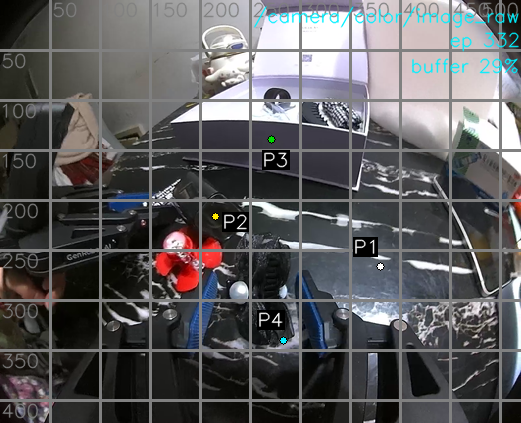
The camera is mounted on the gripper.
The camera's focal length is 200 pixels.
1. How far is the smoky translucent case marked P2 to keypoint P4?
9 cm.
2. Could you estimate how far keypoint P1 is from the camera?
12 cm.
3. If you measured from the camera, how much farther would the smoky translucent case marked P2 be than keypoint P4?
3 cm.
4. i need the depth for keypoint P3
17 cm.
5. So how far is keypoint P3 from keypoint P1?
14 cm.
